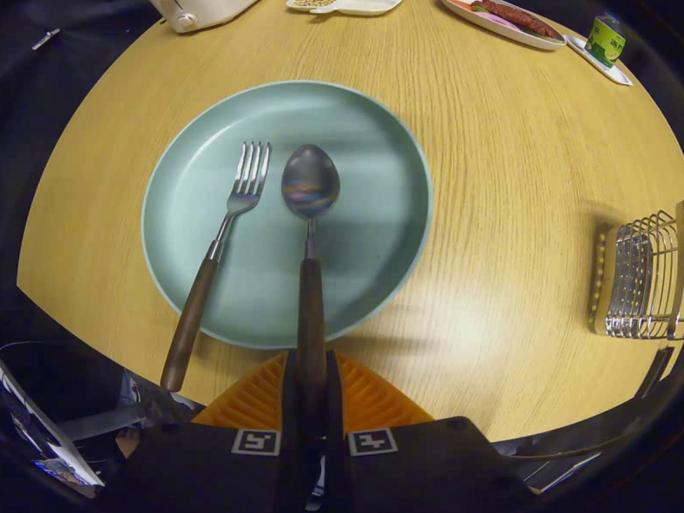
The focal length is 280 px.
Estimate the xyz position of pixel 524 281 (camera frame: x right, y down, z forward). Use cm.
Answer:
(13.3, 2.2, 17.5)

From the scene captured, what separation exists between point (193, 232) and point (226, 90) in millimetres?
177

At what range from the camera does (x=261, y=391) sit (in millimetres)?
100

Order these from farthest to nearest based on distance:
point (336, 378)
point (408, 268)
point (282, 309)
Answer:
point (282, 309)
point (408, 268)
point (336, 378)

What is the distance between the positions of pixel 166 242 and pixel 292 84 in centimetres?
17.5

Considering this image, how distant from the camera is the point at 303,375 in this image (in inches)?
4.45

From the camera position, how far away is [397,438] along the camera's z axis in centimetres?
6.5

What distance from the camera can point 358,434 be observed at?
0.224ft

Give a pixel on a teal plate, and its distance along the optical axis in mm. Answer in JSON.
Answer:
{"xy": [360, 269], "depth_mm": 182}

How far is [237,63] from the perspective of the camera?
0.234 metres

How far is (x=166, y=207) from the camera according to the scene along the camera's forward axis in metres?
0.193

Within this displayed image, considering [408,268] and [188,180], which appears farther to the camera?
[188,180]

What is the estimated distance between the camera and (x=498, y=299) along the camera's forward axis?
0.176 meters

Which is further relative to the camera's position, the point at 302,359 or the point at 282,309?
the point at 282,309

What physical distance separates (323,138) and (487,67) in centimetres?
21.5

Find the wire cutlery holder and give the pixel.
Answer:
[647,273]

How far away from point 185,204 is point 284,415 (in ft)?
0.633

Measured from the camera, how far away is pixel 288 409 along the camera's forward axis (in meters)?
0.086

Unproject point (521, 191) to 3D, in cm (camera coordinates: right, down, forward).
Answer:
(14.1, -5.6, 18.5)

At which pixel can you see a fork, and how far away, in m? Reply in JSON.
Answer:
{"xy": [213, 256], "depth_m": 0.177}
